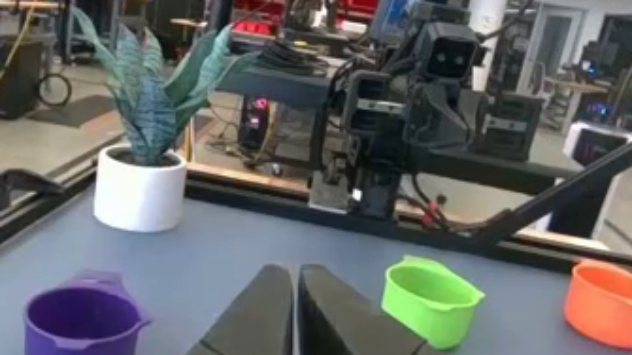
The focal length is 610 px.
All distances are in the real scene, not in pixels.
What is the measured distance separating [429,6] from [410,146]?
170mm

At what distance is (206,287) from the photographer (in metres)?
0.540

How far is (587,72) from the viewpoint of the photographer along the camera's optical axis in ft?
13.677

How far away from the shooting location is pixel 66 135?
3.923 metres

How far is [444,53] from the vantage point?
61.7 centimetres

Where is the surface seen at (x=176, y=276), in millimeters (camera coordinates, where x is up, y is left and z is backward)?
(-91, 128, -547)

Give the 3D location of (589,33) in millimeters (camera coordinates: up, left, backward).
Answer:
(932, -1746, -4188)

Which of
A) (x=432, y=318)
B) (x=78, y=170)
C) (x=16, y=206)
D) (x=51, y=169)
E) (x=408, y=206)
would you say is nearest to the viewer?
(x=432, y=318)

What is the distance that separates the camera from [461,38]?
61.1cm

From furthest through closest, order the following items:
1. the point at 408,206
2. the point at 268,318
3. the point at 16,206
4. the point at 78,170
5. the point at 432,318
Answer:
the point at 408,206 → the point at 78,170 → the point at 16,206 → the point at 432,318 → the point at 268,318

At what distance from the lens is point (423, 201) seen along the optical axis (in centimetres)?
85.2

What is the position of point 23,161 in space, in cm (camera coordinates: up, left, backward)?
(9.1, 164.4, -325.9)

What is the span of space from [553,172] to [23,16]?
412.4cm

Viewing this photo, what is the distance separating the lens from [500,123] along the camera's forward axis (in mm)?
643

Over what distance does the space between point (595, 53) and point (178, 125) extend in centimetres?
402.5

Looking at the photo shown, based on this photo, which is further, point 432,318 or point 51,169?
point 51,169

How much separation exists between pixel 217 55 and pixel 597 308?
17.66 inches

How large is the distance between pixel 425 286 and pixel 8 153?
132.37 inches

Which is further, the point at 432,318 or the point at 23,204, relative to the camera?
the point at 23,204

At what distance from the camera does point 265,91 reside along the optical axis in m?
1.135

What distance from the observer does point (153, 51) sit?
0.661 meters

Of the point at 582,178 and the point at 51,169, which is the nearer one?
the point at 582,178

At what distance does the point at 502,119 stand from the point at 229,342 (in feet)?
1.996
